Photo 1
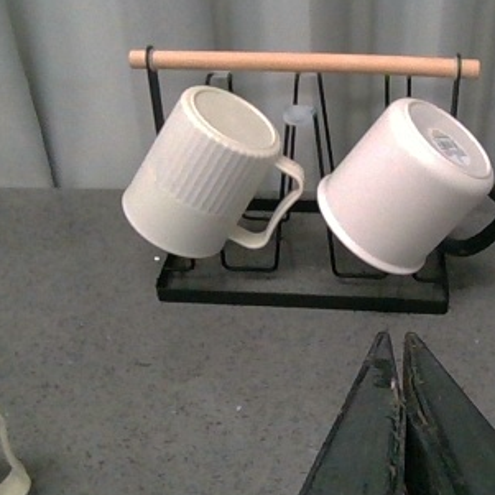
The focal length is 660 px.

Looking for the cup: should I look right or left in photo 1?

Right.

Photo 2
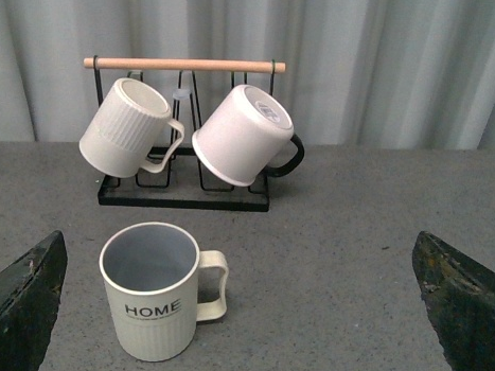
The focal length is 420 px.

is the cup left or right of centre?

Left.

